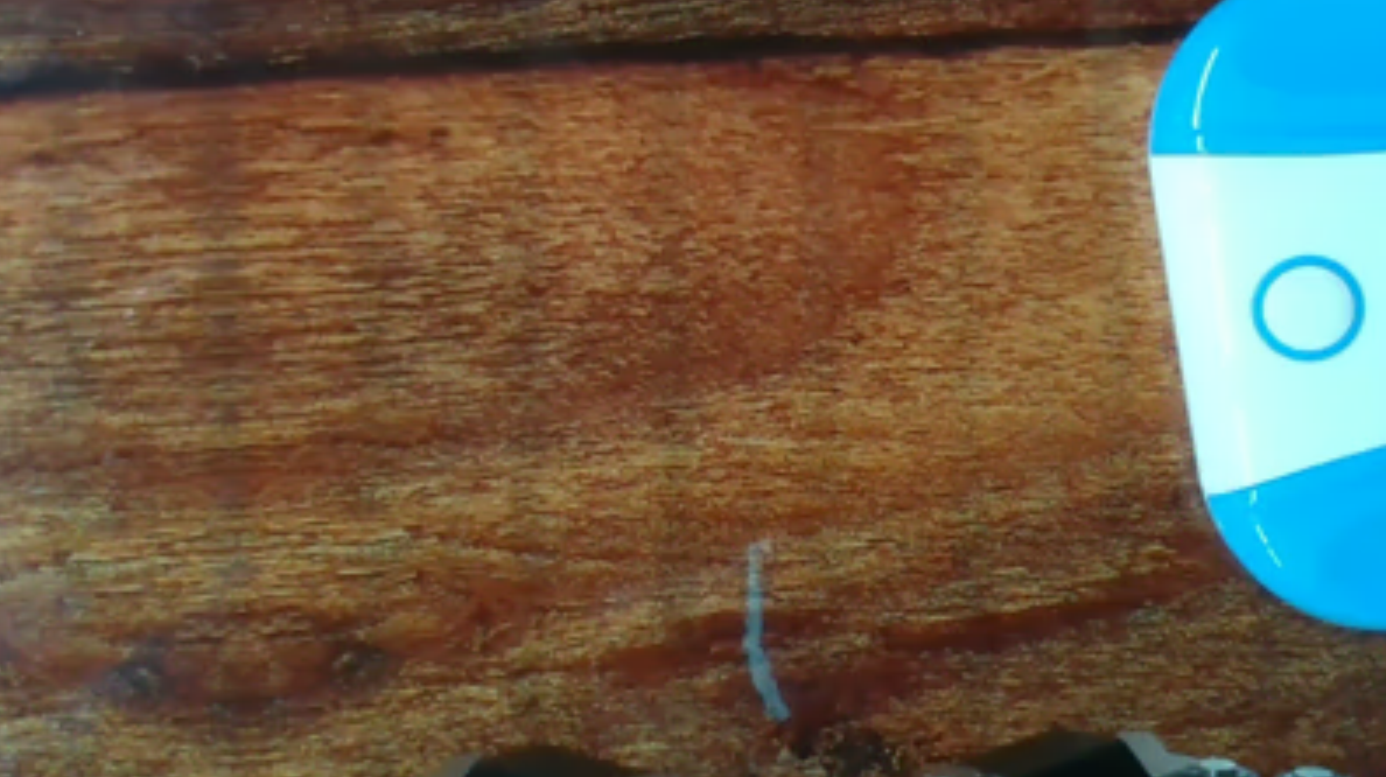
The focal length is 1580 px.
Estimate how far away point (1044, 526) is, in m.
0.428
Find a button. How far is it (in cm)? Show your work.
Position in the image: (1303, 295)
Edge pixels: (1254, 308), (1363, 308)
Span in pixels = 1363 - 1254 = 109 px
Actual span ≈ 2.7 cm
Depth = focal length × actual span / span in pixels = 1580 × 2.7 / 109 = 39.1 cm
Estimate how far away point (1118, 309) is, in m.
0.429
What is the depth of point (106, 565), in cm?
42.2
